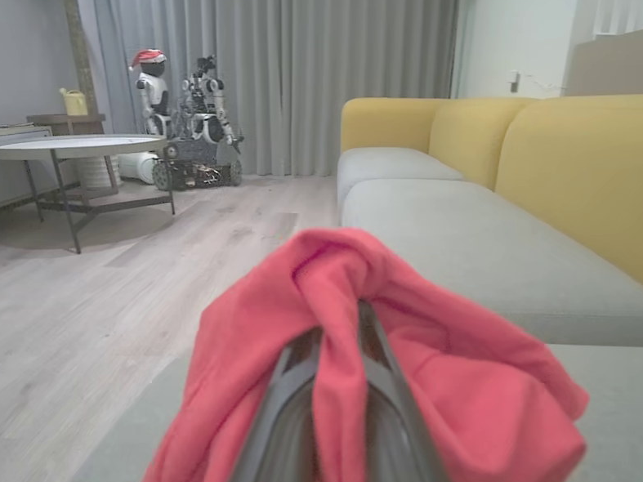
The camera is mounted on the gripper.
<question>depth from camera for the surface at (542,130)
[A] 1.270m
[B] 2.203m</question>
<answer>A</answer>
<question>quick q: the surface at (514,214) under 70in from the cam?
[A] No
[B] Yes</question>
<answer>B</answer>
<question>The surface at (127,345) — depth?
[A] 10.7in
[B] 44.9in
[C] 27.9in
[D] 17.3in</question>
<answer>B</answer>
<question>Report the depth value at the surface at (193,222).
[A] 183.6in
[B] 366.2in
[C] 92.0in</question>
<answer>C</answer>
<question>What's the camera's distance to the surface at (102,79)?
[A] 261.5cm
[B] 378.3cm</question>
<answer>B</answer>
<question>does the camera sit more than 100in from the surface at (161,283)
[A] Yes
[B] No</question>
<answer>B</answer>
